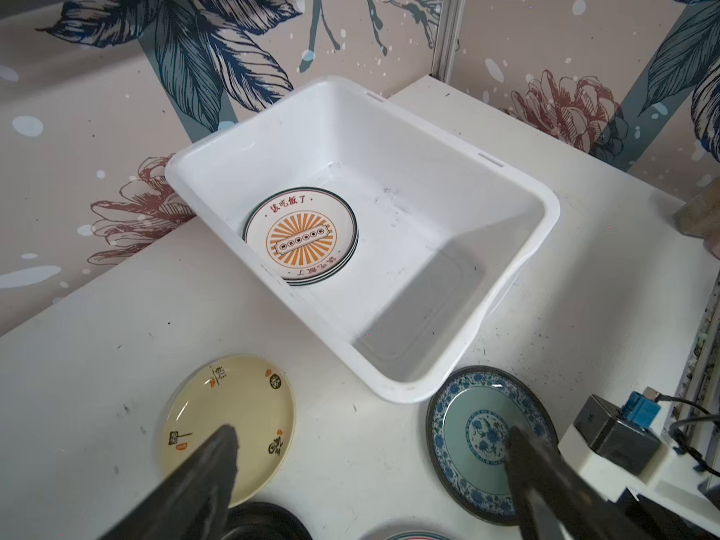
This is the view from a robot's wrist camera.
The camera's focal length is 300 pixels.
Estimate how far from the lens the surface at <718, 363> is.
39.9 cm.
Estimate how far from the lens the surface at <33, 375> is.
41.5 cm.
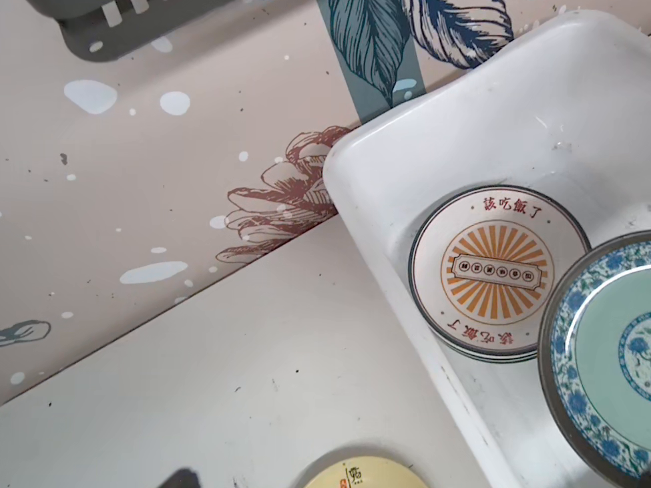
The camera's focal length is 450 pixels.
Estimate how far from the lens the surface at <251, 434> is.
46.8 cm.
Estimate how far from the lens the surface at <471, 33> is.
48.2 cm.
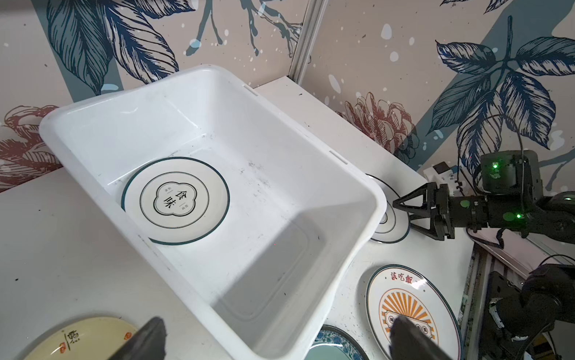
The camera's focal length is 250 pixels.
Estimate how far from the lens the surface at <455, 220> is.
48.2 cm.
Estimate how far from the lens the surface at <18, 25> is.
30.9 cm.
